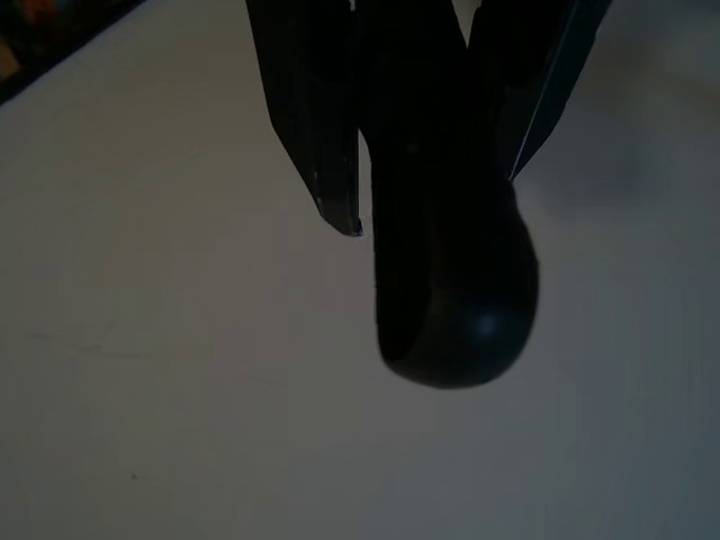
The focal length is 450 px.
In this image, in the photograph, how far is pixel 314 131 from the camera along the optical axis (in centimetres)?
7.0

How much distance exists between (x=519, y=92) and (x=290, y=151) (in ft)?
0.124

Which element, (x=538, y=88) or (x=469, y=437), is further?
(x=469, y=437)

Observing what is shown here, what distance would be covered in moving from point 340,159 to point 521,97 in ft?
0.100

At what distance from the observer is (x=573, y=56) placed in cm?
6.6

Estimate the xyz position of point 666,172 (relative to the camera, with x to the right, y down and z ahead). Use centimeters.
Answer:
(20.1, -6.9, 29.4)

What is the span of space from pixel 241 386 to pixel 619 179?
0.264m

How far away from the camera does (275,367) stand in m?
0.213

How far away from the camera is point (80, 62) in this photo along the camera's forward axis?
1.436 ft

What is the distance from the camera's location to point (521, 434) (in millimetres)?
189

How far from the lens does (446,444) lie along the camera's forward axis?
187 mm

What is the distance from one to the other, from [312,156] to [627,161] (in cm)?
29.9

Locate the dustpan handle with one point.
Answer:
[450,281]

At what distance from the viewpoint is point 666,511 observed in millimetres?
169

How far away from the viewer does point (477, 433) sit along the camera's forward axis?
18.9cm

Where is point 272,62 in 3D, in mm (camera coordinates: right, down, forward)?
(-13, -31, 64)
